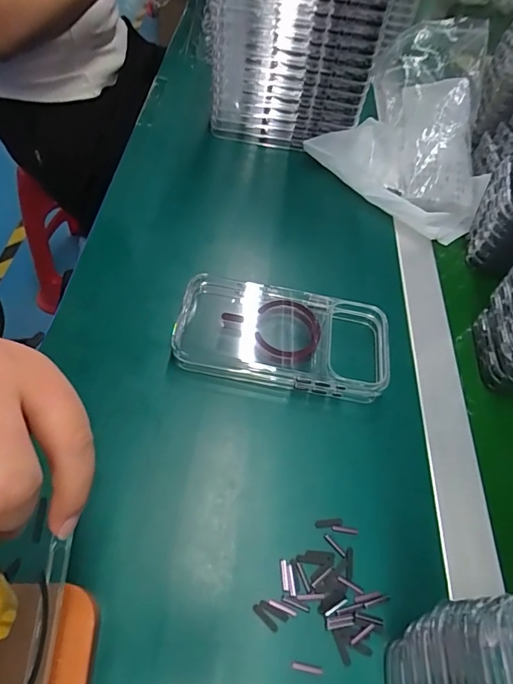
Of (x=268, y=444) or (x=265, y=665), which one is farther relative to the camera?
(x=268, y=444)

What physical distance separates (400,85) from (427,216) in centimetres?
17.4

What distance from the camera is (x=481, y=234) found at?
0.431 meters

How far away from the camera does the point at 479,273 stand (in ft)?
1.461

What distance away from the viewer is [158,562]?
258mm

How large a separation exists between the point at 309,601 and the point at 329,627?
0.017m

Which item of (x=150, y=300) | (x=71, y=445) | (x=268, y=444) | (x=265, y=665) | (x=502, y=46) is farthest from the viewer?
(x=502, y=46)

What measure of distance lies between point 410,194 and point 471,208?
0.071 meters

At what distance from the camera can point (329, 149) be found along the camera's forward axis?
46.9 centimetres

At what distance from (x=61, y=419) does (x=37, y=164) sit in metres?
0.781

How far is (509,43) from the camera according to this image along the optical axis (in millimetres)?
483

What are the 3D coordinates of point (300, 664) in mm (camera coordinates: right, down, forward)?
(25, 181, 239)

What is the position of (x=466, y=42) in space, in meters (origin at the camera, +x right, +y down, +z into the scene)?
(0.243, -0.347, 0.493)

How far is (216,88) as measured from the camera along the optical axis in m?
0.459

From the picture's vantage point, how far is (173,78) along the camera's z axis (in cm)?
55.9

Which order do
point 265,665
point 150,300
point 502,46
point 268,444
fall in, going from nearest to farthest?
point 265,665
point 268,444
point 150,300
point 502,46

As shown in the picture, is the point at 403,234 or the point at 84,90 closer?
the point at 403,234

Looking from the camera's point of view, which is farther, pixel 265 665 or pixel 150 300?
pixel 150 300

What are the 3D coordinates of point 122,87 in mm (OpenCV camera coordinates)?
(-236, -449, 751)

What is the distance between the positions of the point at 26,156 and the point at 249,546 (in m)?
0.800

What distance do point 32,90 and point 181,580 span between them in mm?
774

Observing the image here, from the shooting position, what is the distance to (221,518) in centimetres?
27.8

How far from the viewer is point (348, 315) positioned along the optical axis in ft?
1.213
